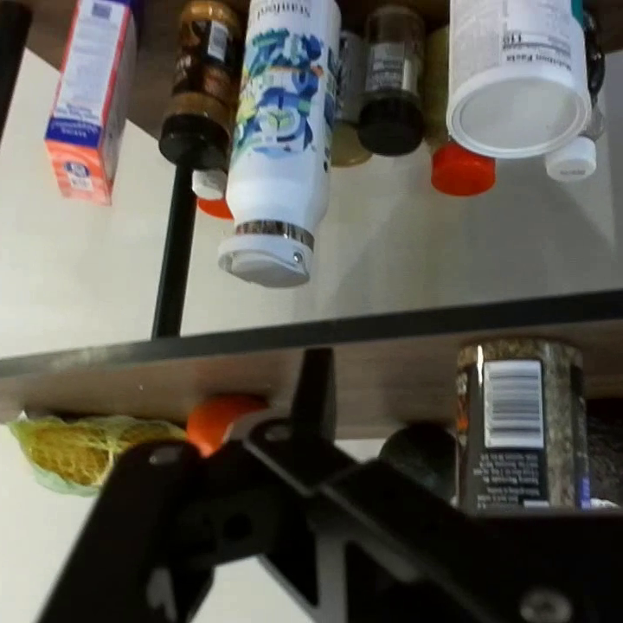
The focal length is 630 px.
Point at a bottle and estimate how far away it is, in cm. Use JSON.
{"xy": [287, 96], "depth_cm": 47.2}
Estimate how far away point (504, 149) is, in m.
0.494
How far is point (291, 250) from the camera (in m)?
0.447
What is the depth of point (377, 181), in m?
0.785
